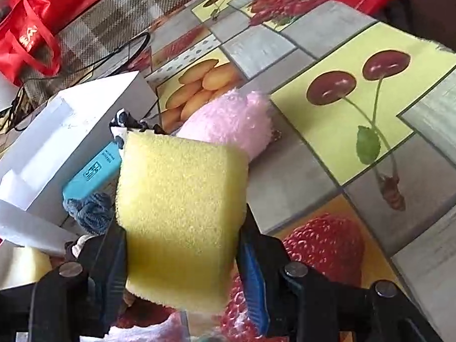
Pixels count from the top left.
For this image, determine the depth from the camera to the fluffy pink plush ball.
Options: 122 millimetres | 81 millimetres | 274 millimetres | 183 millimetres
183 millimetres
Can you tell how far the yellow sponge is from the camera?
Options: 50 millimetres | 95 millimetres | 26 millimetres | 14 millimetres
95 millimetres
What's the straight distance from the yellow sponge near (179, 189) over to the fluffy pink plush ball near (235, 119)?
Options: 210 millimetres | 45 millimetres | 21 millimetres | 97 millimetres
97 millimetres
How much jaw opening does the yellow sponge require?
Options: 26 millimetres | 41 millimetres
41 millimetres
